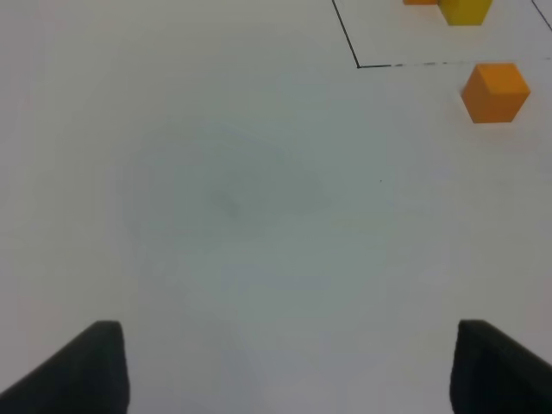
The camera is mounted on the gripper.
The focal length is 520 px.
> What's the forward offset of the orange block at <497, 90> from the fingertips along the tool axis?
36.8cm
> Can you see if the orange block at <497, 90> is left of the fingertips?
No
